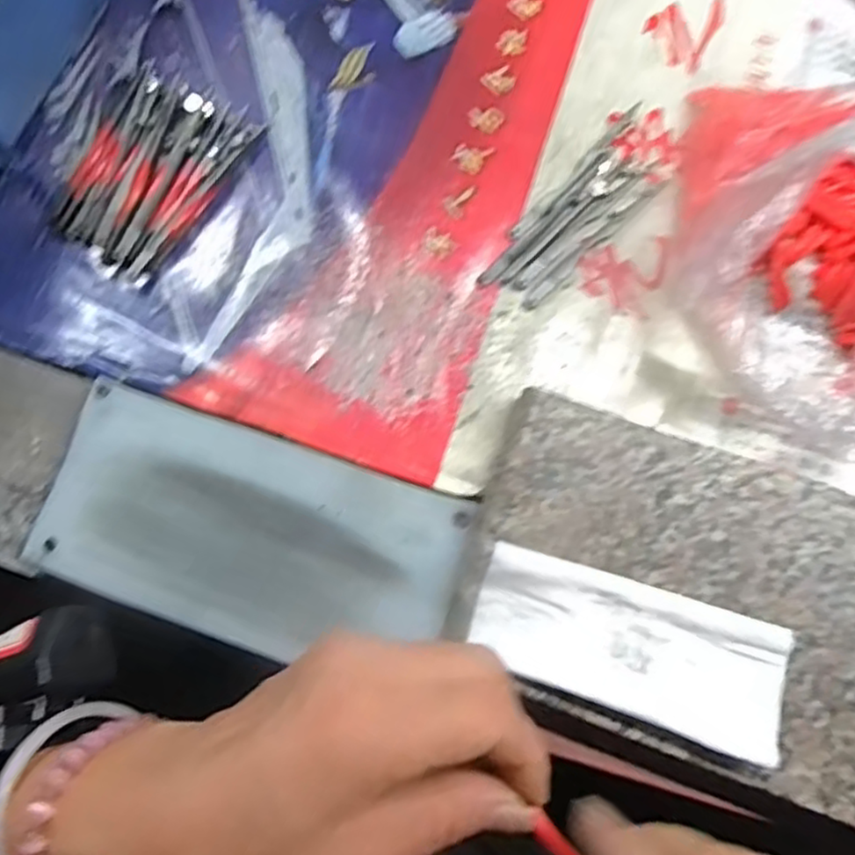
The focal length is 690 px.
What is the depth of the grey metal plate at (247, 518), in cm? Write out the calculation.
Opposite edges: (57, 475), (451, 605)
Actual size ≈ 19.7 cm
Size in pixels = √((451 − 57)² + (605 − 475)²) = 415 px
Distance from the camera = focal length × actual size ÷ size in pixels = 690 × 19.7 ÷ 415 = 32.8 cm
